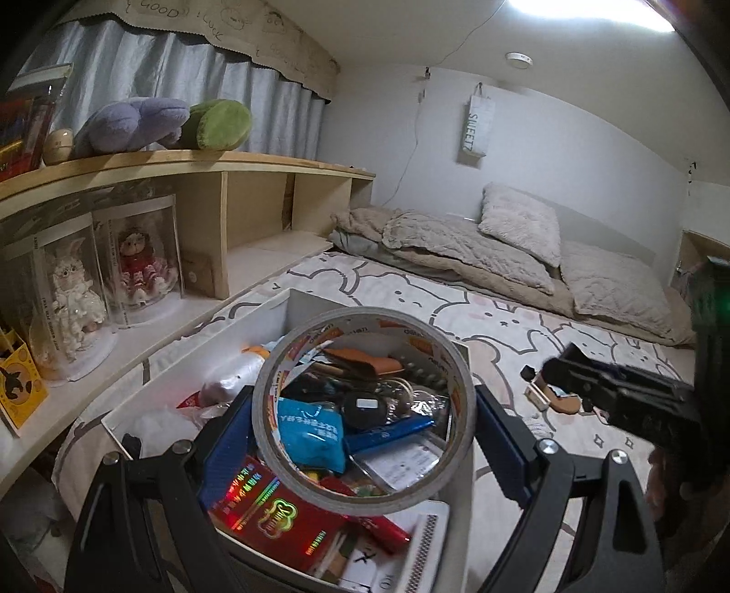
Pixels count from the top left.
How far away does the surface at (x=496, y=435) sit from the point where this was shot? Answer: Estimated at 3.2 inches.
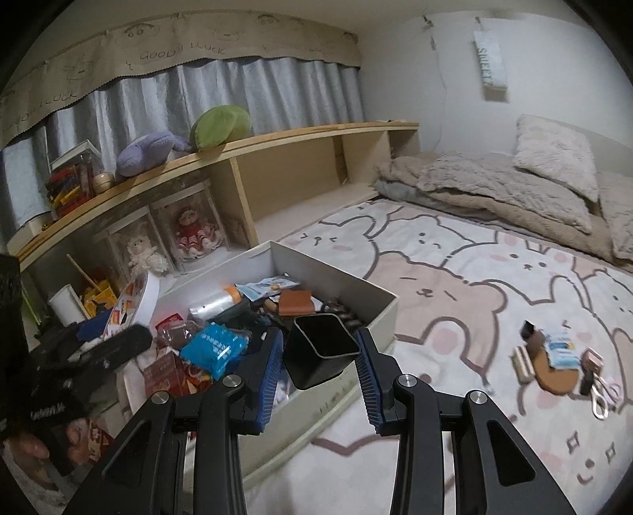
How far away does the surface at (x=336, y=430) sit from the point where this was shot? Answer: Estimated at 9.7 inches.
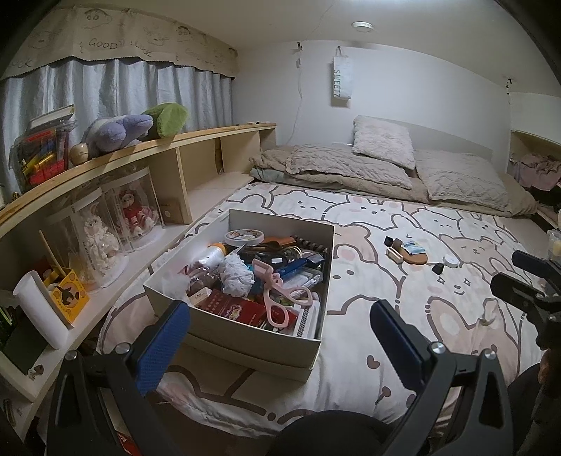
How far away does the surface at (x=233, y=104) sit from the point where this was shot? Answer: Estimated at 52.4 inches.
